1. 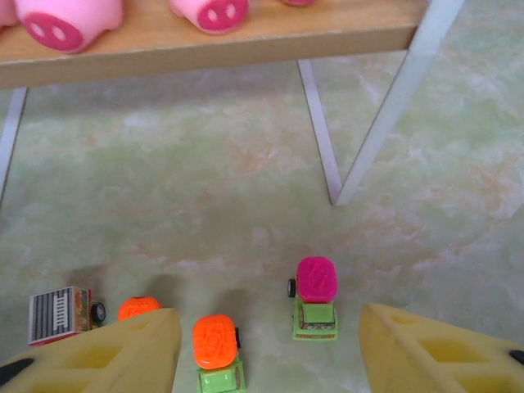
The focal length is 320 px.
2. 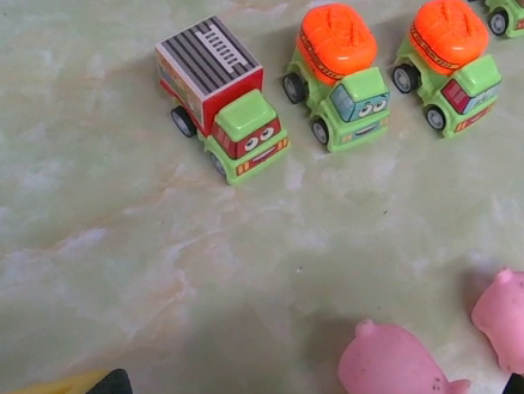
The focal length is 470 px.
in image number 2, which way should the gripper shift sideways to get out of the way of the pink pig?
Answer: left
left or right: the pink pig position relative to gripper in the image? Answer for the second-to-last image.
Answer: left
